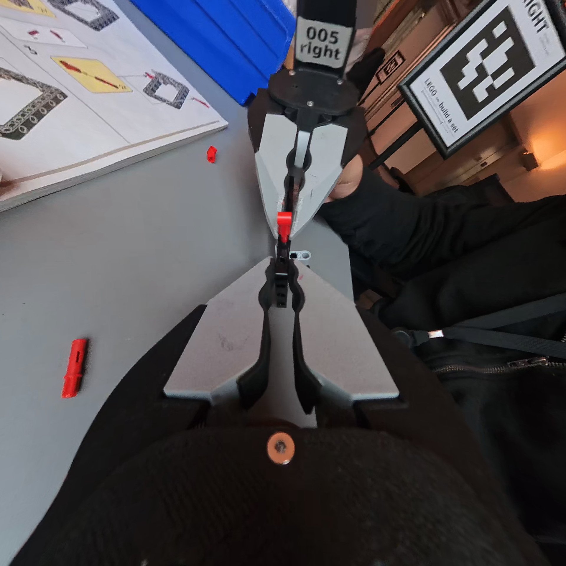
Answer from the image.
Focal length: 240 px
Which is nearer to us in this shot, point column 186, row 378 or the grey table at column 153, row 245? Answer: Point column 186, row 378
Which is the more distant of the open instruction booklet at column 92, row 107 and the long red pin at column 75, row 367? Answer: The open instruction booklet
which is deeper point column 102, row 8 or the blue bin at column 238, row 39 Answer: The blue bin at column 238, row 39
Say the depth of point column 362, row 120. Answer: About 18.5 cm
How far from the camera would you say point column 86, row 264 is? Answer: About 12.5 cm
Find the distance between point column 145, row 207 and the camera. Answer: About 16.4 cm
